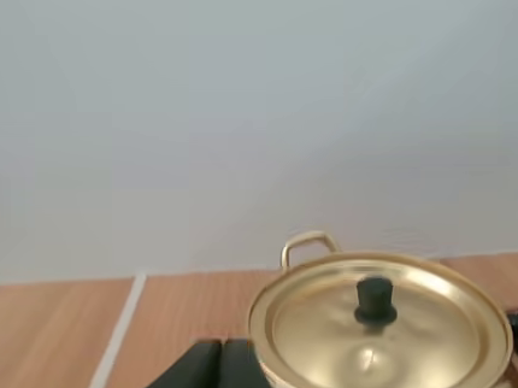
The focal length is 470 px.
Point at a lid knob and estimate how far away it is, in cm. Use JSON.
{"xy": [375, 310], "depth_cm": 29.9}
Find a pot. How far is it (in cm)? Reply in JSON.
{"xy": [384, 350], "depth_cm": 28.4}
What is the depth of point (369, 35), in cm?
41.4
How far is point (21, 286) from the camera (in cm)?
52.7
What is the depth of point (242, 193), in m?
0.48
